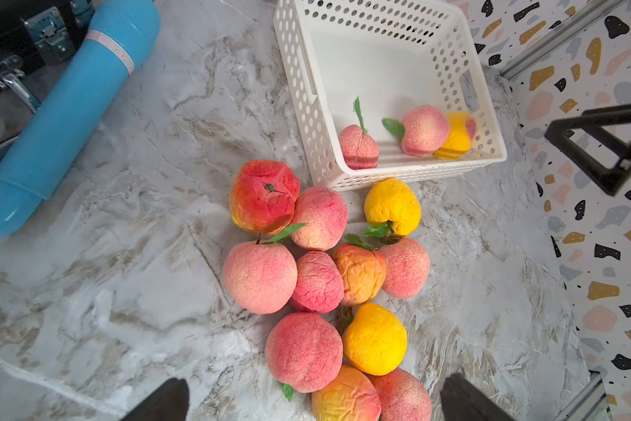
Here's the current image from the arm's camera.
Give the end-effector-frame move to the blue cylinder located at (67, 117), all three parts. [centimetres]
19.9 centimeters left, then 7.7 centimeters up, then 16.8 centimeters forward
